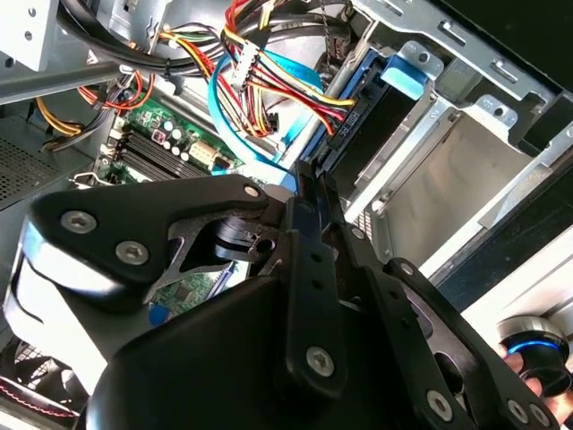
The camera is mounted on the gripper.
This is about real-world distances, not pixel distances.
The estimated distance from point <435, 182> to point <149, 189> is 21.6 cm.
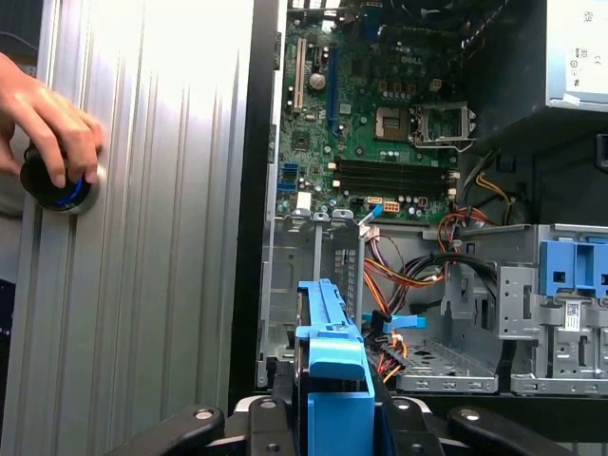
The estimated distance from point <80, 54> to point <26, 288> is 28.4 cm.
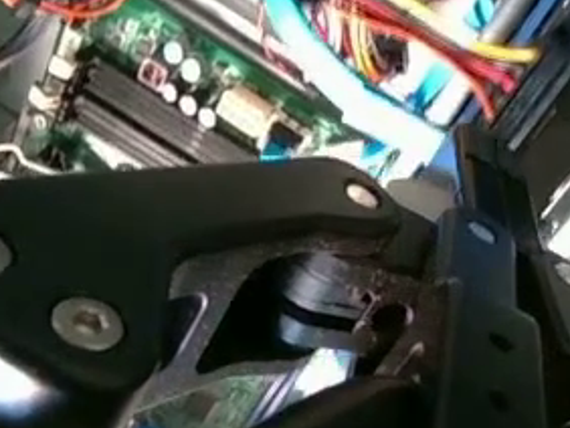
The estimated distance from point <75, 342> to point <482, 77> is 10.7 cm.
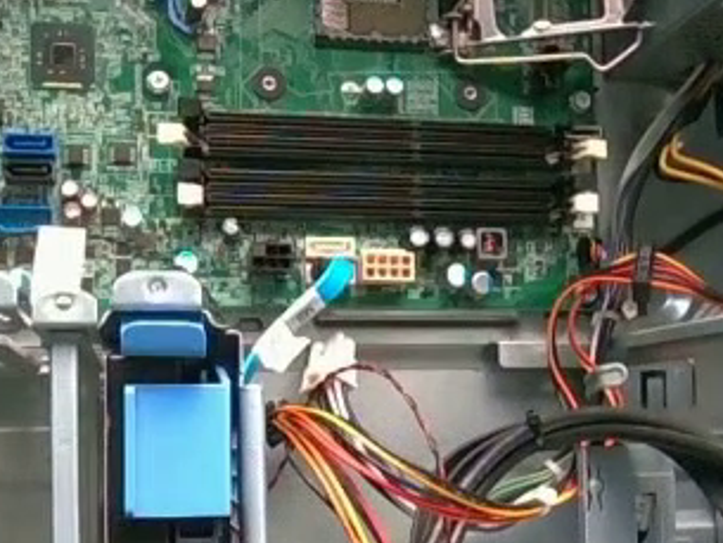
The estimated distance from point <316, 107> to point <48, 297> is 18.3 cm.
